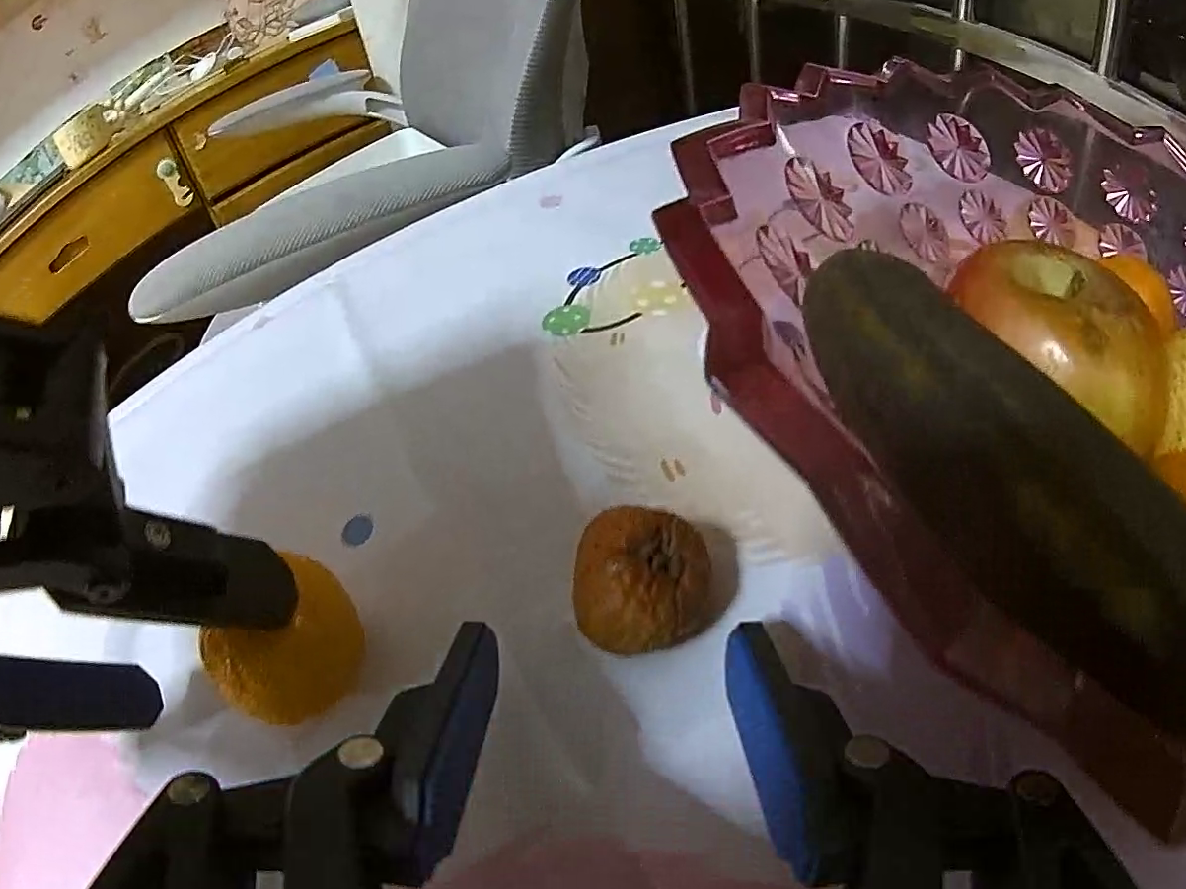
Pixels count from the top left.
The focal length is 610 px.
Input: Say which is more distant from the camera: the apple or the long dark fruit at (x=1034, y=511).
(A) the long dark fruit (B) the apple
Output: B
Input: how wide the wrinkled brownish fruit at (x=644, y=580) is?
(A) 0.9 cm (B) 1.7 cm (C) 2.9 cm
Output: C
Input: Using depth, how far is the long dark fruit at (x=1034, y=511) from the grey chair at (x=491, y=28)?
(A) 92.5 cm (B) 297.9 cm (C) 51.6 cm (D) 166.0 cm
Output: C
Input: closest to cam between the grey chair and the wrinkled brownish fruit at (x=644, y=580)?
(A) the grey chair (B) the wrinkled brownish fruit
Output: B
